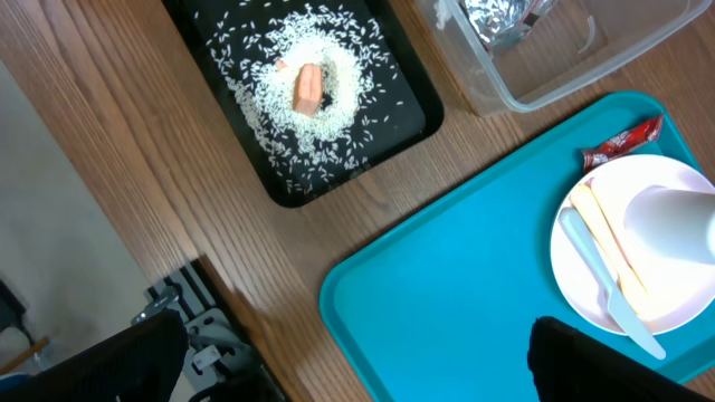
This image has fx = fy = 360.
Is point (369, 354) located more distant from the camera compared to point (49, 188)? no
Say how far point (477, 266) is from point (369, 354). around 15.0cm
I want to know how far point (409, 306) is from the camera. around 38.8cm
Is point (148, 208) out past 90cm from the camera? no
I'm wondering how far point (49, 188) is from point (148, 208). around 98.3cm
